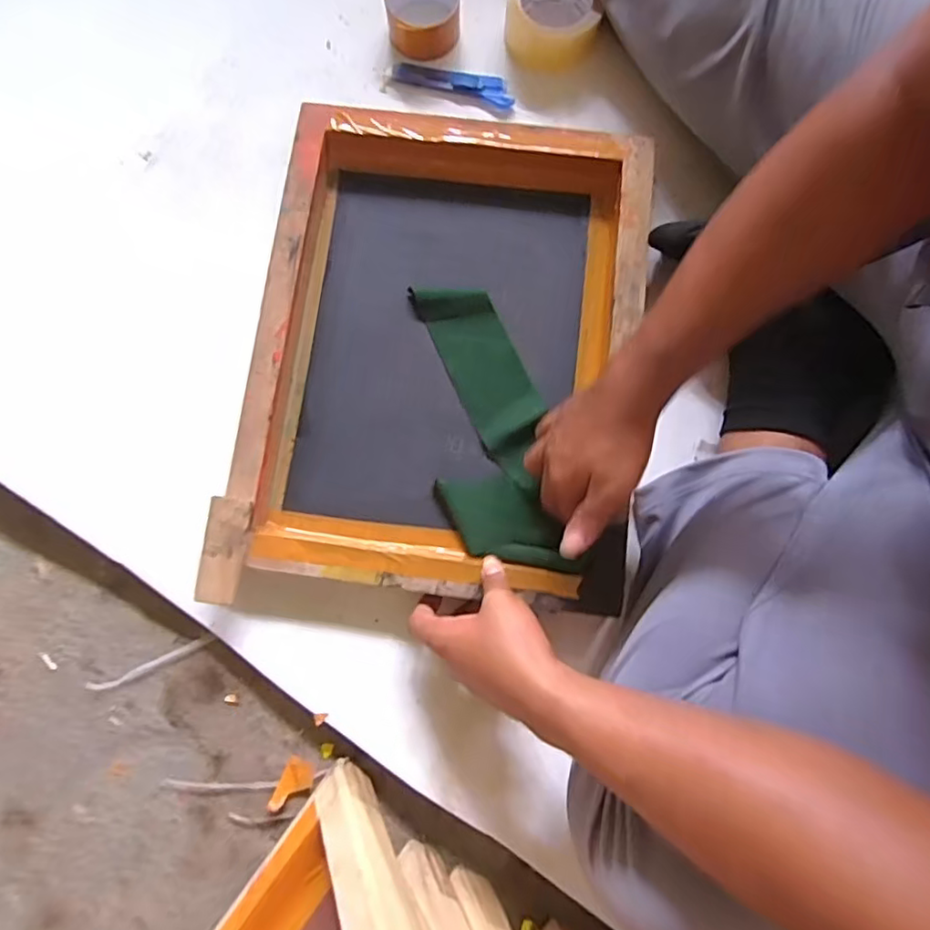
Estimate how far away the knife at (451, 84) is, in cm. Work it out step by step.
Edge pixels: (391, 67), (514, 98)
Real span across the line of sight ≈ 14.0 cm
Span in pixels = √((514 - 391)² + (98 - 67)²) = 127 px
Focal length ≈ 580 px
Distance from the camera = focal length × real span / span in pixels = 580 × 14.0 / 127 = 63.9 cm
